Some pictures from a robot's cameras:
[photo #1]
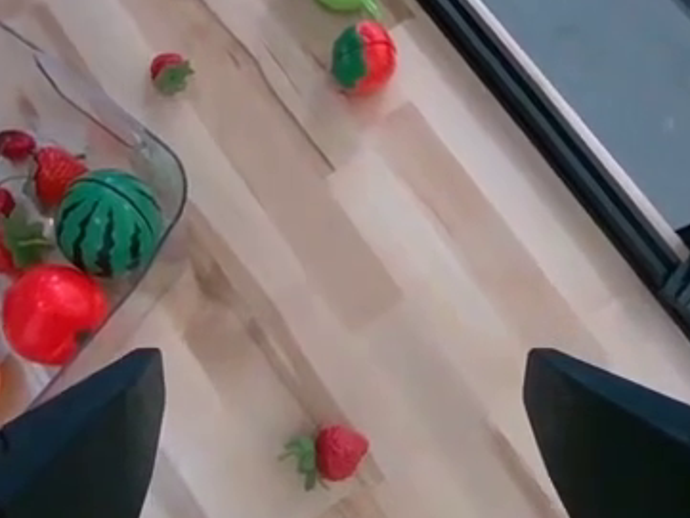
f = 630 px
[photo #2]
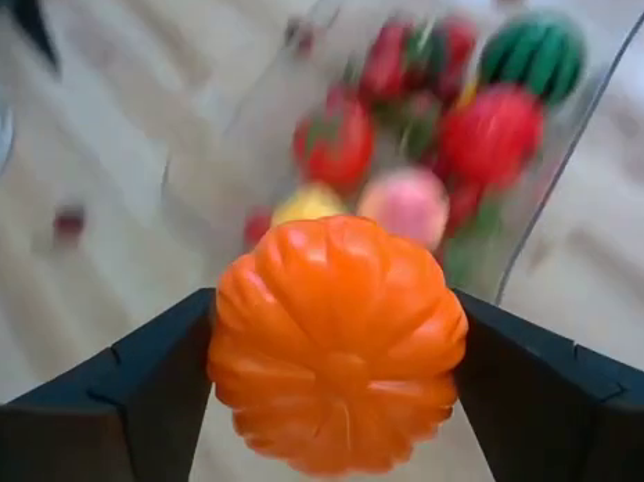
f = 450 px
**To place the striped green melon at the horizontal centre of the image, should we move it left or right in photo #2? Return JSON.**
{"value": "left"}

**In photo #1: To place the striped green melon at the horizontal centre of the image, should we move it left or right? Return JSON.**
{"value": "right"}

